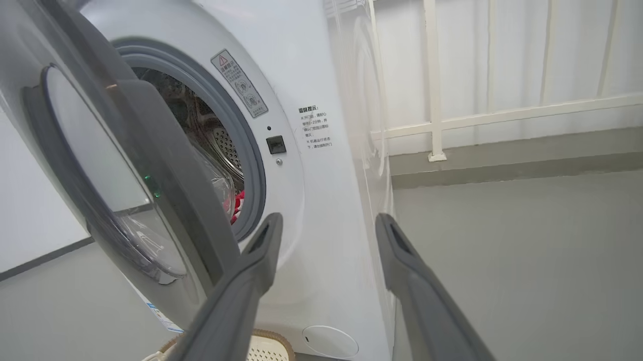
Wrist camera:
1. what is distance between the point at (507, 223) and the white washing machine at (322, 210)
66.2 centimeters.
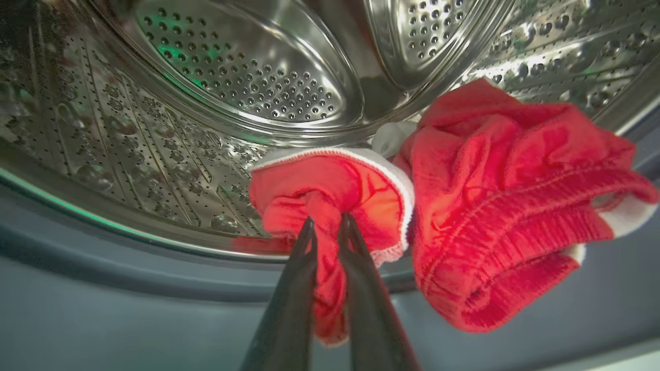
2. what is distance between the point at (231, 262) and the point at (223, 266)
0.6 centimeters.
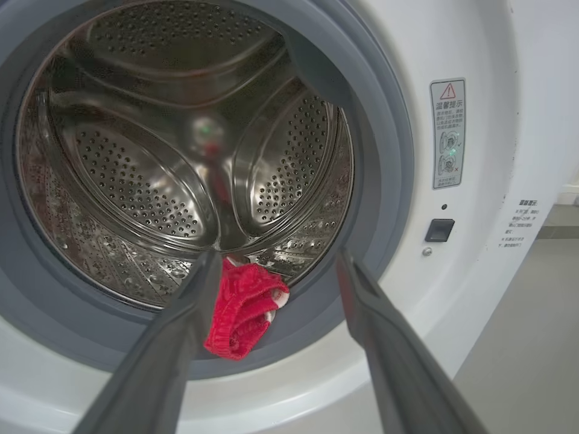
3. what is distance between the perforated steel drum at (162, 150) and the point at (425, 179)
40.4 centimeters.
